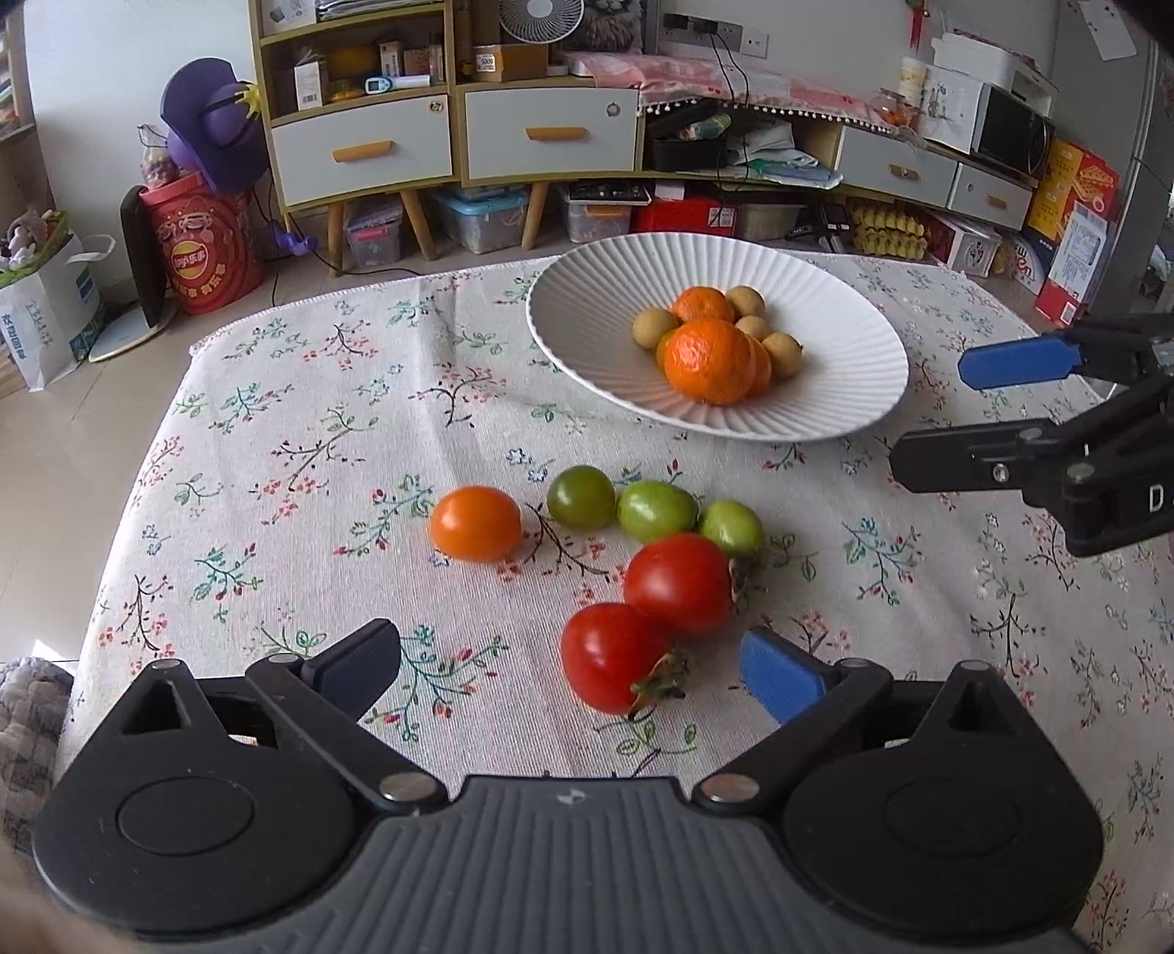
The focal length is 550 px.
The red bucket located at (202, 230) or the orange tomato located at (475, 525), which one is longer in real life? red bucket
With the red bucket located at (202, 230) as the destination, does the orange tomato located at (475, 525) travel closer to the camera or farther from the camera? farther
Given the white ribbed plate located at (585, 303), is the red tomato located at (679, 577) down or up from it in the picture? down
Judging by depth from the camera, is the red tomato located at (679, 577) closer or farther than the red bucket located at (202, 230)? closer
Toward the tan round fruit located at (654, 323), how far does the white ribbed plate located at (585, 303) need to go in each camera direction: left/right, up/down, forward/back? I need it in meters. right by 0.037, then down by 0.017, then back by 0.016
